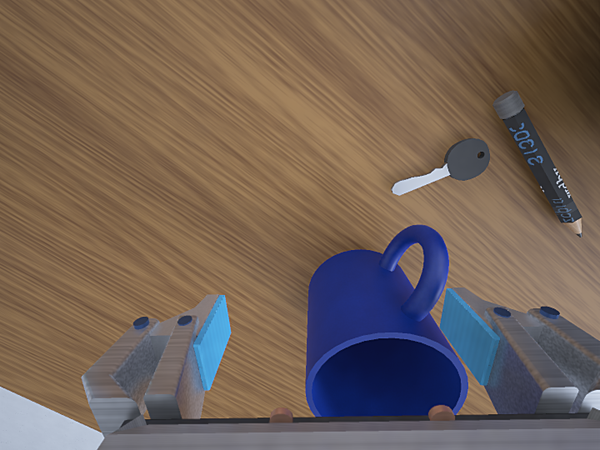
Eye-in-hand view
Prompt: What's the distance from my viewpoint to the pencil at pixel (537, 159)? Reply in plain English.
Response: I'd say 0.138m.

Prompt: How far away does the key at pixel (453, 166) sit from the point where this was shot? Reply in plain English.
Response: 0.147m from the camera.

Prompt: Distance of the mug at pixel (375, 310) from the lens? Reply in plain English.
Response: Approximately 0.116m.

